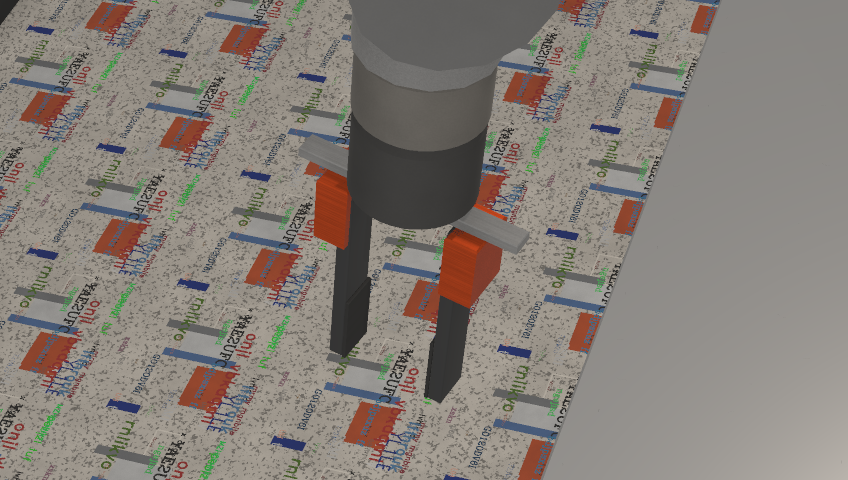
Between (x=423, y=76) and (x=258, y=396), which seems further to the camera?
(x=258, y=396)

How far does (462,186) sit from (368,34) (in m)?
0.129

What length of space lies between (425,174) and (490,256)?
0.073m

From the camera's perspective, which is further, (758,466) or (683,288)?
(683,288)

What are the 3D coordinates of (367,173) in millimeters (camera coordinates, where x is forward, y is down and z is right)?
(976, -31, -27)

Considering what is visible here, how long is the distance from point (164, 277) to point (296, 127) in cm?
34.3

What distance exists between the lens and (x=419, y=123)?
939mm

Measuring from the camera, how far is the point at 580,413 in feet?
4.580

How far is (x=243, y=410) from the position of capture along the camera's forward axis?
2.635 m

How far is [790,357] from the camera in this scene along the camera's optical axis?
1.422 meters

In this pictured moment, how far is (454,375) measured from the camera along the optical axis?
1087mm

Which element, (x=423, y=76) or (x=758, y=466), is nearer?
(x=423, y=76)

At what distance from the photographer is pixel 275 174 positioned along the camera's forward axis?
9.695 ft

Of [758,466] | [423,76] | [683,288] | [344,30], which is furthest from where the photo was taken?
[344,30]

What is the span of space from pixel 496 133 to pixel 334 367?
49.7 centimetres

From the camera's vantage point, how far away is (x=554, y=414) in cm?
260.2

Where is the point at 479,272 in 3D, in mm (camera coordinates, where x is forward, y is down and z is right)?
(1011, 16, 27)

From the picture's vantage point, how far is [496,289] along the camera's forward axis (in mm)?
2766

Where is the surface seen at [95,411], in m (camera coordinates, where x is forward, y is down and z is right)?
(2.648, 0.219, -0.419)

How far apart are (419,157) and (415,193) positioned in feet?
0.072

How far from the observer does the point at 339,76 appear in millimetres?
3105

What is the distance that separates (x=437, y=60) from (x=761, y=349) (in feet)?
1.983

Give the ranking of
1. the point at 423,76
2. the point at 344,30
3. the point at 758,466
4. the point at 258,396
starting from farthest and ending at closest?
the point at 344,30 → the point at 258,396 → the point at 758,466 → the point at 423,76
